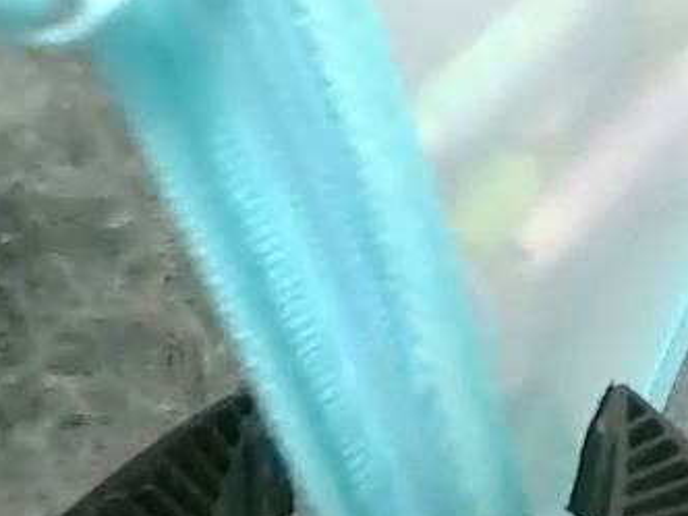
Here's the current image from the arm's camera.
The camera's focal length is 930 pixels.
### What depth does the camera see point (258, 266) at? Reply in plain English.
0.102 m, roughly.

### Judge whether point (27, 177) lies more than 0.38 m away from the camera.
No.

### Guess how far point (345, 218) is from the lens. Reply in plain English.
Point (345, 218) sits about 0.102 m away.

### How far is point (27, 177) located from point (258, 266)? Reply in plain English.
0.113 m

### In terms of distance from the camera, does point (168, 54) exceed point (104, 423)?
No.

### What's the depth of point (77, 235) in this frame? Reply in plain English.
Estimated at 0.201 m.

